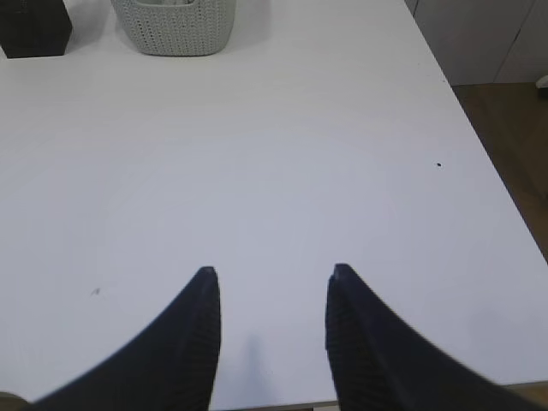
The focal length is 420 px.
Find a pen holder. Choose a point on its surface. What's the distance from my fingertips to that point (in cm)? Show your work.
Where the fingertips would meet: pixel (271, 277), depth: about 12.1 cm
Pen holder: pixel (164, 27), depth: about 51.4 cm
Forward = object depth - fingertip depth = 51.4 - 12.1 = 39.3 cm
Right of the fingertips: about -13.4 cm
Down from the fingertips: about -22.2 cm
Distance = sqrt(forward^2 + right^2 + down^2) = sqrt(39.3^2 + (-13.4)^2 + (-22.2)^2) = 47.1 cm
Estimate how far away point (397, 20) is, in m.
0.62
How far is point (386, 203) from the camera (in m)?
0.41
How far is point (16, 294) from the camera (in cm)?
34.5
